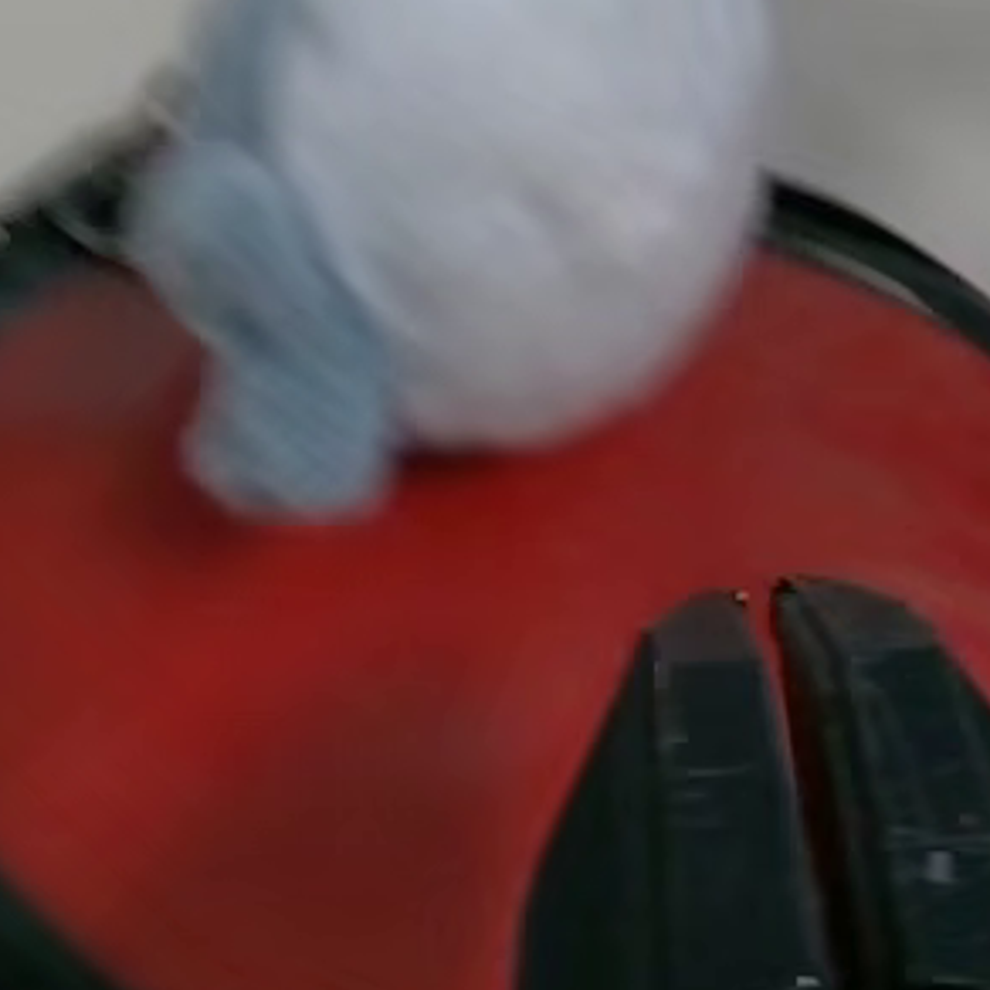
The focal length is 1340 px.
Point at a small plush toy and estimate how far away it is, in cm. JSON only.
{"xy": [449, 201], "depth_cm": 13.7}
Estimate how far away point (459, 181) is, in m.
0.137
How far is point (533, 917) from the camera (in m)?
0.069
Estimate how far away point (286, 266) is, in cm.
13.3
